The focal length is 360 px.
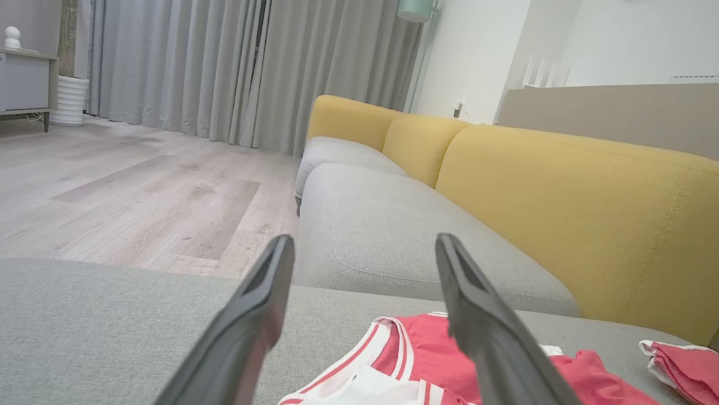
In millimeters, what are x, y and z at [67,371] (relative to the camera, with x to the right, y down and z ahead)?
(-209, 120, 243)

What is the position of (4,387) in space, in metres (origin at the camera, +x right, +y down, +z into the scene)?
(-0.234, 0.121, 0.219)

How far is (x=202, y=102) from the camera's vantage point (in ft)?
11.015

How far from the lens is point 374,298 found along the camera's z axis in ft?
1.460

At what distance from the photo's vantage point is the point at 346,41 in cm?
344.0

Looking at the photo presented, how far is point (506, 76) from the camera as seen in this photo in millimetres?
1873

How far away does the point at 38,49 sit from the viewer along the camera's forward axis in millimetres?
2527

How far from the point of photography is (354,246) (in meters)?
0.693

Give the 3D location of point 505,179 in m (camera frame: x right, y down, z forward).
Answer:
(0.486, -0.077, 1.180)

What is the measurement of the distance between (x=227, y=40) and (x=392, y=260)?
10.824 ft

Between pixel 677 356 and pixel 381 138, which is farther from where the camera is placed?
pixel 381 138

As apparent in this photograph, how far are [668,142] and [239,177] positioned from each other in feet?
6.979

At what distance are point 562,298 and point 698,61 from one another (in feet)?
3.638

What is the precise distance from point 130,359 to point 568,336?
50.7 centimetres

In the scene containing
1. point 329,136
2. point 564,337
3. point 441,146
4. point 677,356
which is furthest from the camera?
point 329,136

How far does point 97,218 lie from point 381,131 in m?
1.983

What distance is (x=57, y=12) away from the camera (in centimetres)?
262.4

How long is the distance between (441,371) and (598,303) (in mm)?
630

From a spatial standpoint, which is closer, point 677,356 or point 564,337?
point 677,356

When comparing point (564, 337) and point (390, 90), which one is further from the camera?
point (390, 90)

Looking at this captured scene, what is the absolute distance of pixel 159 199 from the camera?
1637 millimetres

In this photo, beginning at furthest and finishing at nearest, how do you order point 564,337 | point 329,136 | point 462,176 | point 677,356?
point 329,136
point 462,176
point 564,337
point 677,356

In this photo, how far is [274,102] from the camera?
3.484m
